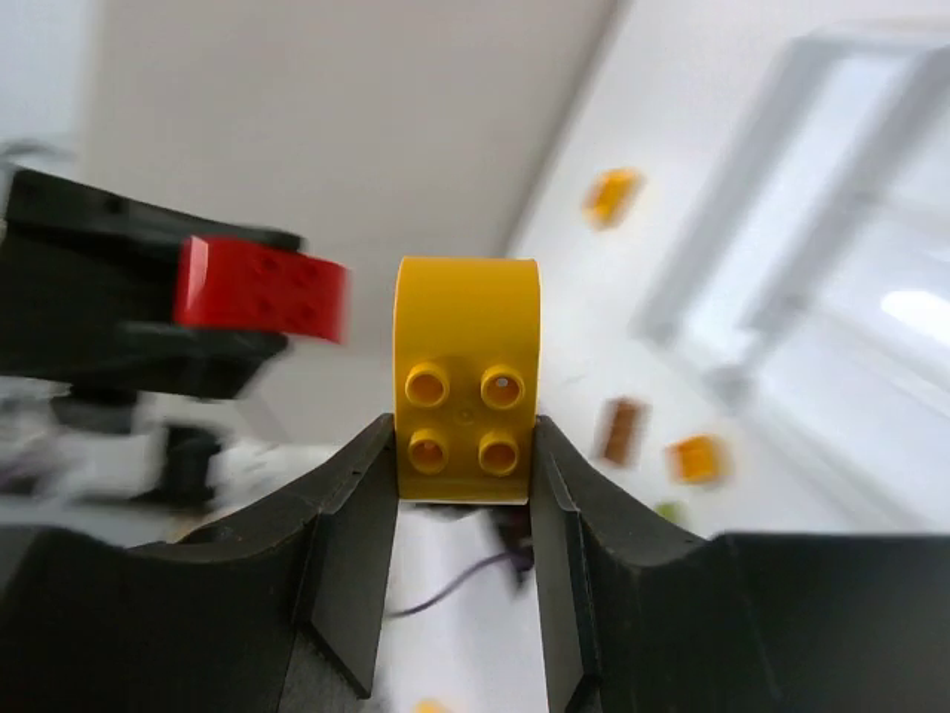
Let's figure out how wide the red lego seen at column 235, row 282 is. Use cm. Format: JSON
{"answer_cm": 3.0}

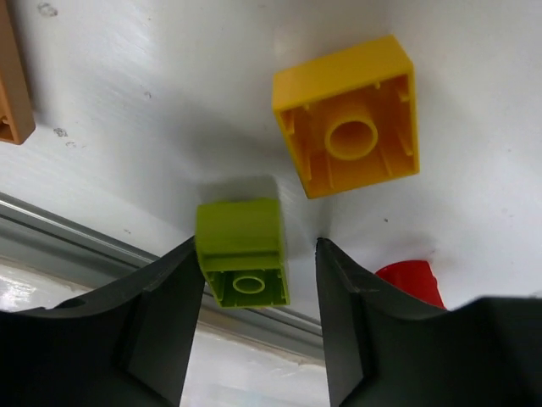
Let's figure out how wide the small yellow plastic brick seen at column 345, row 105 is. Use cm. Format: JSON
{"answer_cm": 3.1}

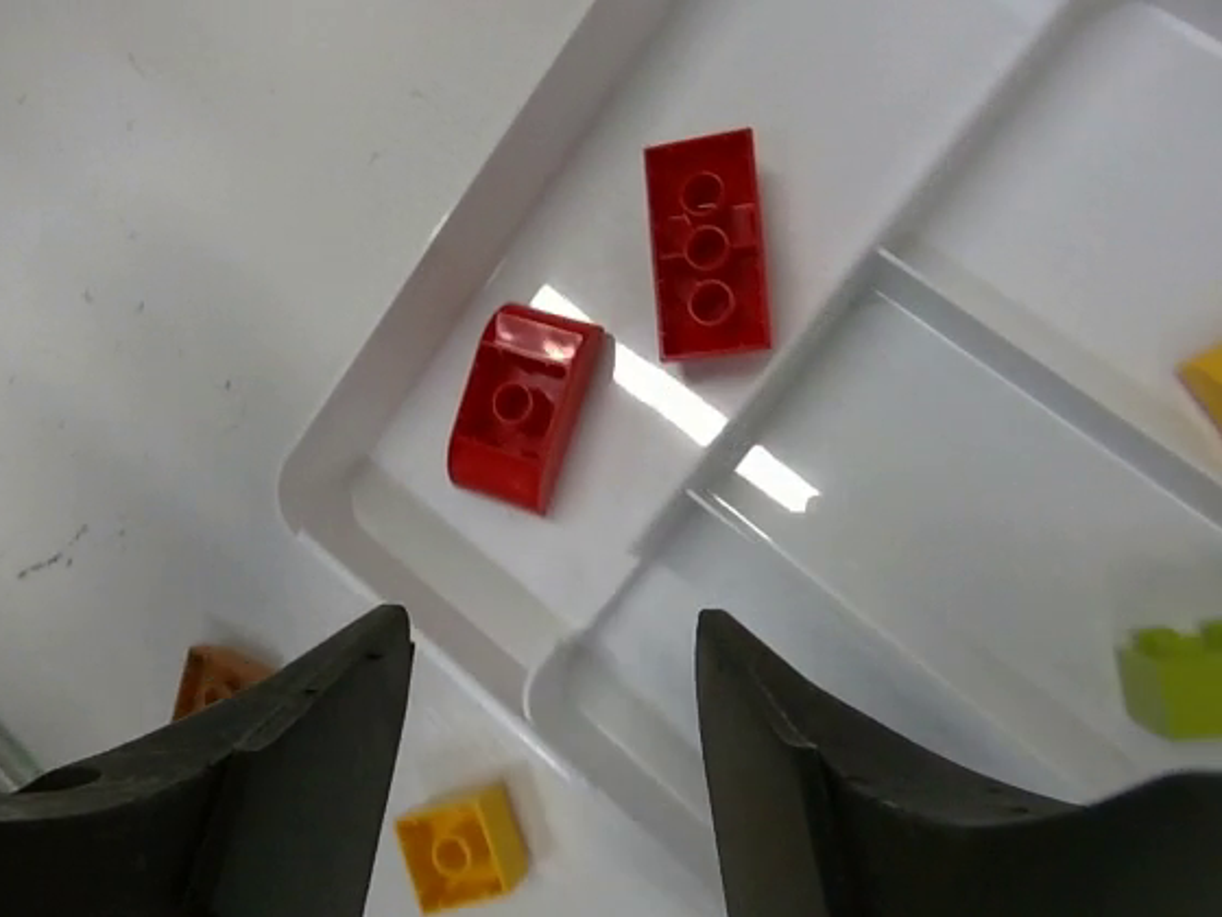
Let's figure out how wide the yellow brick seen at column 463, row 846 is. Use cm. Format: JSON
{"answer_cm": 3.6}

